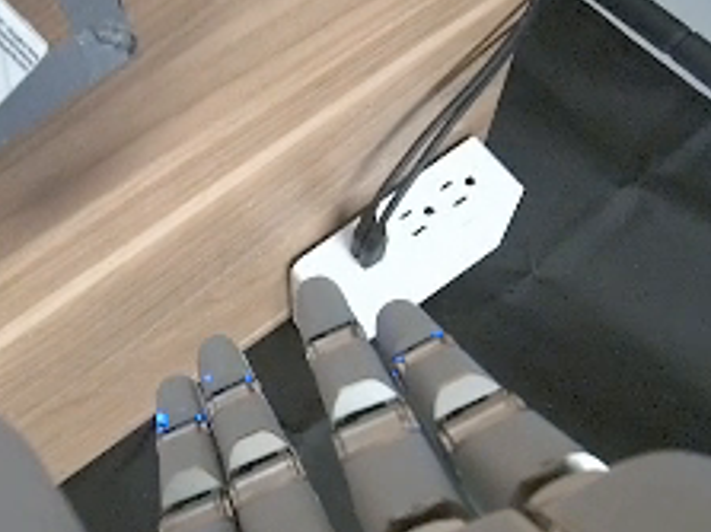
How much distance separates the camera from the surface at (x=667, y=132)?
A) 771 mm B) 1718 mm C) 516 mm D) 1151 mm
C) 516 mm
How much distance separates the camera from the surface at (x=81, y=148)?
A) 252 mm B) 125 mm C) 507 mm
A) 252 mm
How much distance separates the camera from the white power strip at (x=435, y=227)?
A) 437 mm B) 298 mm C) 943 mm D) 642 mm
A) 437 mm
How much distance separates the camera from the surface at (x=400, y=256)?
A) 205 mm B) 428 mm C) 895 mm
B) 428 mm
